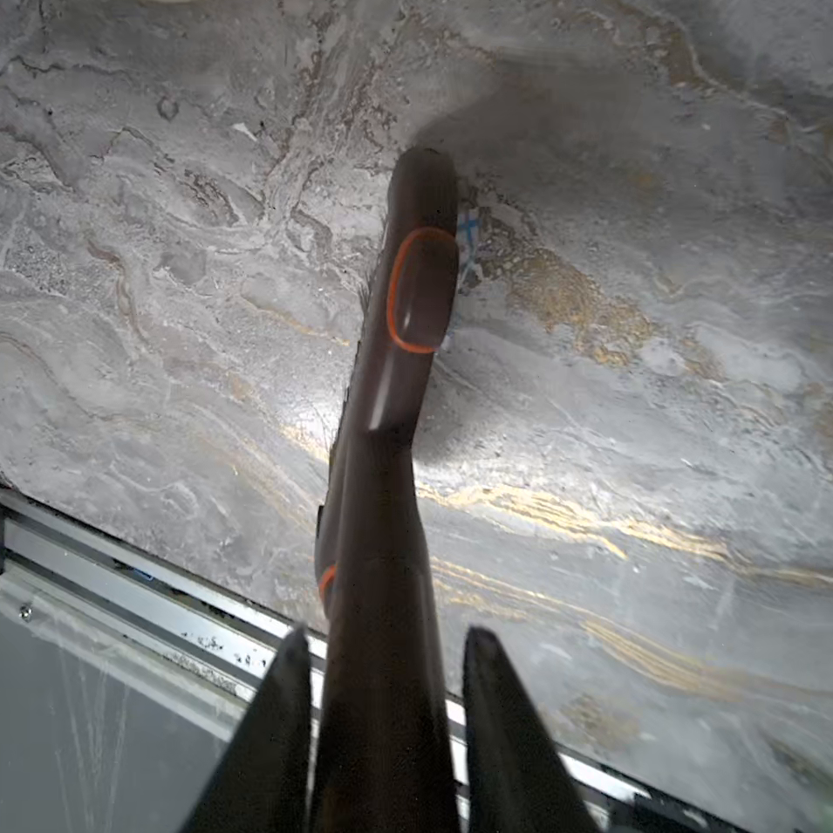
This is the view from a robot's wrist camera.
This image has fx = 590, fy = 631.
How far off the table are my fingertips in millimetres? 175
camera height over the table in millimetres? 253
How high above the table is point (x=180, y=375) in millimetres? 0
